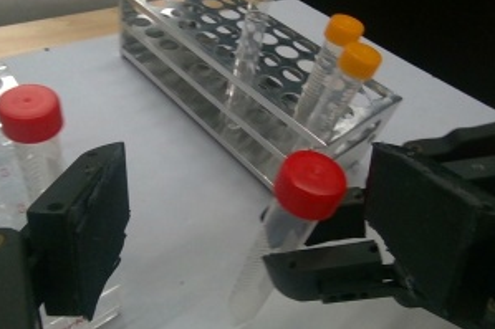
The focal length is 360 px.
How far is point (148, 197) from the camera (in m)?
0.259
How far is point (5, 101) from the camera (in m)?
0.121
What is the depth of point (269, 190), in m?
0.282
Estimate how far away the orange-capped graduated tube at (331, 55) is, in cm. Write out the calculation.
True span ≈ 6.9 cm
Edges: (298, 122), (351, 17)
Apparent span = √((351 − 298)² + (122 − 17)²) = 118 px
Distance from the camera = focal length × true span / apparent span = 360 × 6.9 / 118 = 21.1 cm
